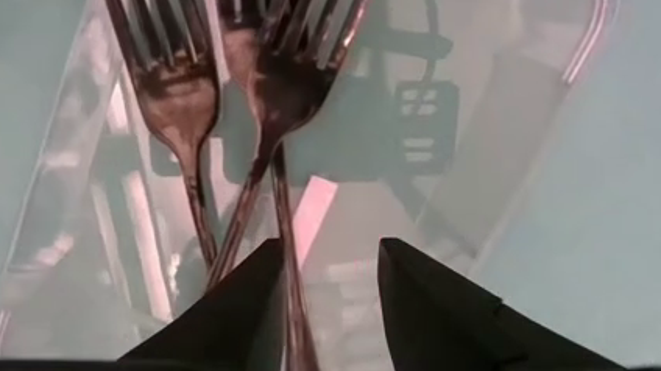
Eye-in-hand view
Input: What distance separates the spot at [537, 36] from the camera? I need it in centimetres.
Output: 15.8 centimetres
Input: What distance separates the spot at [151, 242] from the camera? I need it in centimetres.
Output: 16.6 centimetres
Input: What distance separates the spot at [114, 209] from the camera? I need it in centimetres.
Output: 16.1 centimetres
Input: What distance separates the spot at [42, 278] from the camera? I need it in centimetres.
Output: 16.6 centimetres
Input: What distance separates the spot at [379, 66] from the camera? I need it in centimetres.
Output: 15.6 centimetres
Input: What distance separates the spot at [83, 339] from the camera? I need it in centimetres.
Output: 17.4 centimetres
